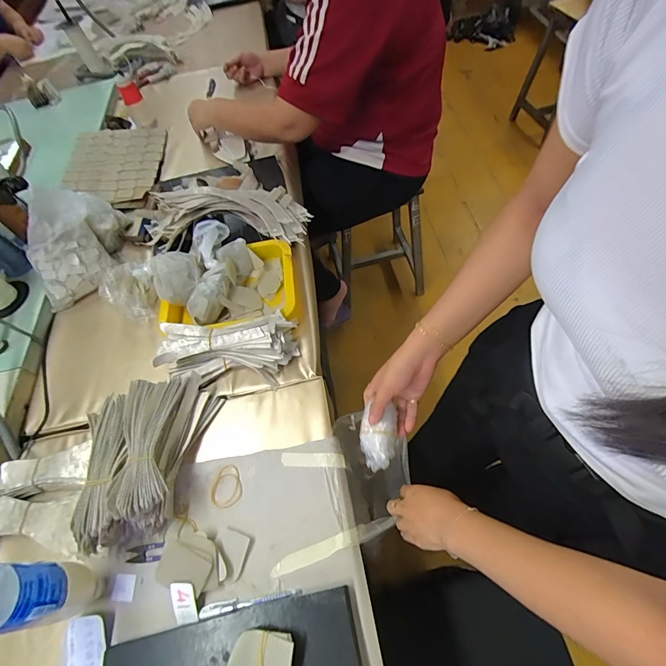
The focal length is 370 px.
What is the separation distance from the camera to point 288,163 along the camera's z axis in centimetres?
93.8

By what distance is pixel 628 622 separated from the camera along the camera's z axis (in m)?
0.25

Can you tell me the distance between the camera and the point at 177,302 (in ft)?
2.25

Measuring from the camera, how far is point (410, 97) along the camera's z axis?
34.71 inches

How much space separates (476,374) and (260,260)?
47.7 centimetres

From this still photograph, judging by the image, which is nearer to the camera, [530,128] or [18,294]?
[18,294]

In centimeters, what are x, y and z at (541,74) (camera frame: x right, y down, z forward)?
(100.2, -124.5, 179.0)

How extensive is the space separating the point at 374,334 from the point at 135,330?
0.94 metres

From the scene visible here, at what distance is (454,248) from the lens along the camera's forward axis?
1662mm

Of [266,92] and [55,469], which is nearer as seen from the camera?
[55,469]

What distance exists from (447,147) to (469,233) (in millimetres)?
574

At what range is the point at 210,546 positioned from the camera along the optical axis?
496 millimetres

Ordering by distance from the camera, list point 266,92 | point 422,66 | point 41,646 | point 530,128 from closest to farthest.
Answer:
1. point 41,646
2. point 422,66
3. point 266,92
4. point 530,128

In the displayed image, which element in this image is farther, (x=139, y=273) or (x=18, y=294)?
(x=18, y=294)

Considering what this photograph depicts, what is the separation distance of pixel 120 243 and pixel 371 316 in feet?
3.06

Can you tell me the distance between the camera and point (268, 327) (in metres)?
0.61

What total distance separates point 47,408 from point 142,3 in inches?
74.65

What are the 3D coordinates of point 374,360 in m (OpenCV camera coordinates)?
(0.158, 0.104, 1.428)

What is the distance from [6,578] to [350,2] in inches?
40.37

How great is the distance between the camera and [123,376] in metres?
0.69

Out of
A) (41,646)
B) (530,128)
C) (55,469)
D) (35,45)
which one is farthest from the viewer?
(530,128)

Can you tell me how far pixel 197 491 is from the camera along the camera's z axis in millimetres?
556

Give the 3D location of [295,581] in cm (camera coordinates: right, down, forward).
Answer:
(-4.9, 32.5, 48.6)
